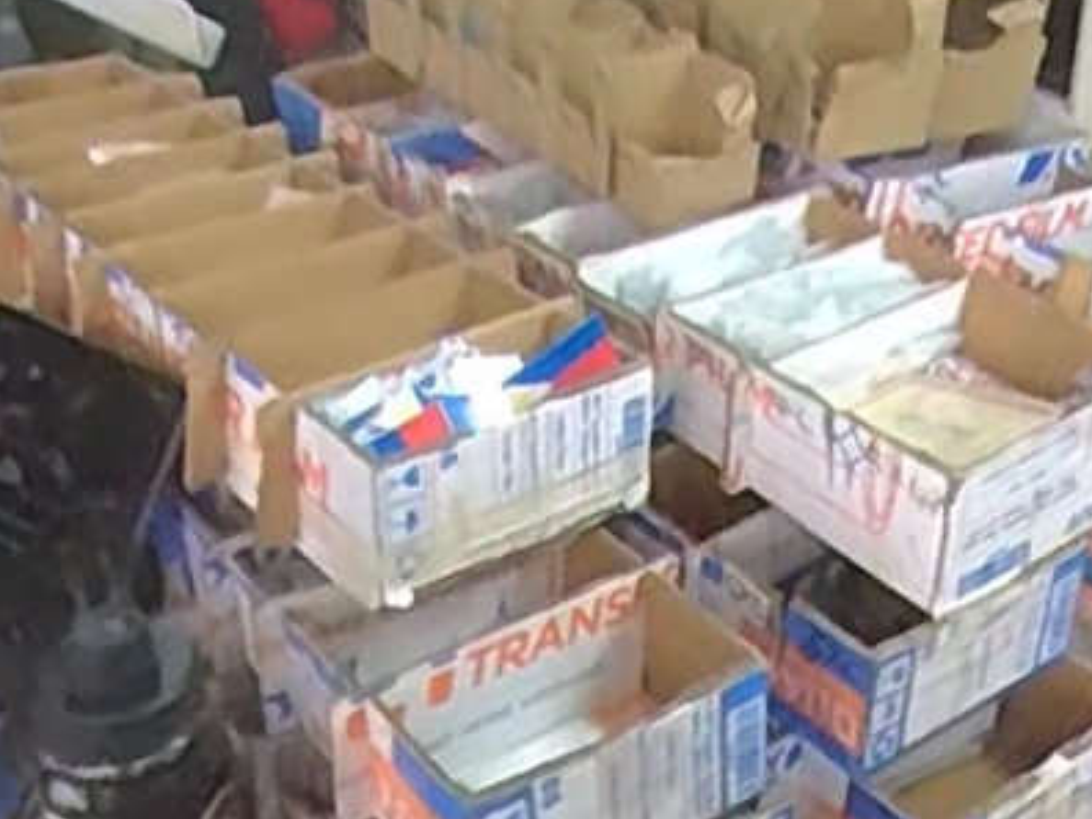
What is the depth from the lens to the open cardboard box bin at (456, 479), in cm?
75.1
